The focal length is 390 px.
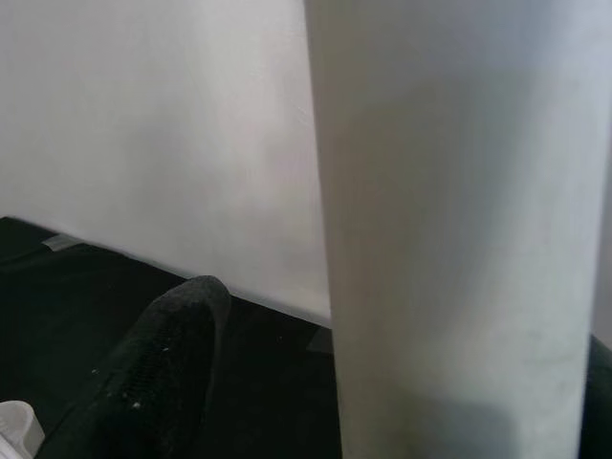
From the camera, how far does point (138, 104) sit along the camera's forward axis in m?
0.409

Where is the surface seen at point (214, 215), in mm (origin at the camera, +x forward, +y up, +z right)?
(444, 16, -109)

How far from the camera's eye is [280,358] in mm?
378

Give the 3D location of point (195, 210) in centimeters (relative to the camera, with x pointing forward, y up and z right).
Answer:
(45.1, 2.2, -13.3)

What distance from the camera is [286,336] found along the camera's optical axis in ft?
1.310

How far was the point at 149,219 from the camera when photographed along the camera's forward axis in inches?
19.22

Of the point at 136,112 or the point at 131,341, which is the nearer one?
the point at 131,341

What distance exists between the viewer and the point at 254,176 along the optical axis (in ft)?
1.308

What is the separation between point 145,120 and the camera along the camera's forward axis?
415 millimetres

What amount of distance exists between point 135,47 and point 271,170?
0.581ft

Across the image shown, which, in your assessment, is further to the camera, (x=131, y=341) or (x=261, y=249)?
(x=261, y=249)

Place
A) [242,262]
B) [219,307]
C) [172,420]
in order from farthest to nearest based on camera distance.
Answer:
[242,262], [219,307], [172,420]

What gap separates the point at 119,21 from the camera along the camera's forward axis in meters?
0.370

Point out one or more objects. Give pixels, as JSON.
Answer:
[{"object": "leg", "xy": [458, 229]}]

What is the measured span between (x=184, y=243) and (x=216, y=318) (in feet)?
1.376

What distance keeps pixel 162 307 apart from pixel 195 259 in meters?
0.429

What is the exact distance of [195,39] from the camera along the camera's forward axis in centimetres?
35.1

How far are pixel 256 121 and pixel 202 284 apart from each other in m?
0.298
